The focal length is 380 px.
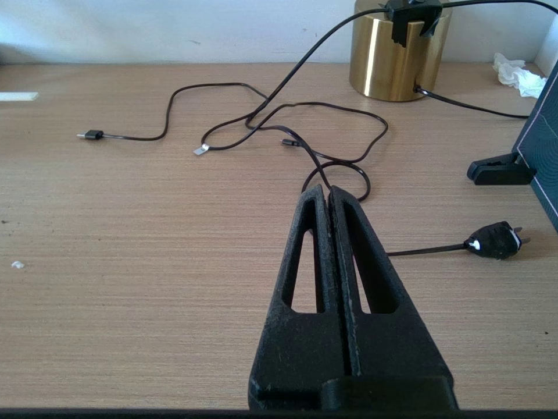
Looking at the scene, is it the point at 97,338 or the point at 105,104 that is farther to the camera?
the point at 105,104

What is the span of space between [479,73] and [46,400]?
62.5 cm

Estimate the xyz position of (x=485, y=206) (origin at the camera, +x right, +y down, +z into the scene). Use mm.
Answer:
(207, -3, 370)

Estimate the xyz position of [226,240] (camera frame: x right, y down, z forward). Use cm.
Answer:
(-4.8, 2.8, 35.2)

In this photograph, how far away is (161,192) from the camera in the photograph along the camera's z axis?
39.8 centimetres

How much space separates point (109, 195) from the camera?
1.309 ft

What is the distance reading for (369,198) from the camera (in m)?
0.38

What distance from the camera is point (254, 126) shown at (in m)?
0.47

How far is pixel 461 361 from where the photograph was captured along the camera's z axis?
269 mm

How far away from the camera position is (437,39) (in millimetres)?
441

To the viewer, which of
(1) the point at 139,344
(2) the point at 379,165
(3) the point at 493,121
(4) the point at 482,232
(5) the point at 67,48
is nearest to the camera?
(1) the point at 139,344

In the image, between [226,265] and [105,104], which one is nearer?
[226,265]

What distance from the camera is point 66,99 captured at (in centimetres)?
53.0

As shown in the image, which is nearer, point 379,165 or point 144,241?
point 144,241

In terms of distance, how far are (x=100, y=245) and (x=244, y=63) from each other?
366 millimetres

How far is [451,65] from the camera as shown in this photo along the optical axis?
0.56 metres

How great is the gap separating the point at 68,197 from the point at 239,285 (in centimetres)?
21.5

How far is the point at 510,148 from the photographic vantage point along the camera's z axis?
0.43 meters

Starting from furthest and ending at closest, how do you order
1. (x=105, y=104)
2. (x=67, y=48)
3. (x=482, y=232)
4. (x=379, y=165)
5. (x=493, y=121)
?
1. (x=67, y=48)
2. (x=105, y=104)
3. (x=493, y=121)
4. (x=379, y=165)
5. (x=482, y=232)

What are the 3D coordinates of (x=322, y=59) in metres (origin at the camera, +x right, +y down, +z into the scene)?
(0.068, -0.231, 0.575)

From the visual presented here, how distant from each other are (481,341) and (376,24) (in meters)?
0.35

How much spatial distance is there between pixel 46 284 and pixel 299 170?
260mm

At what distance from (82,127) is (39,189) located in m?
0.11
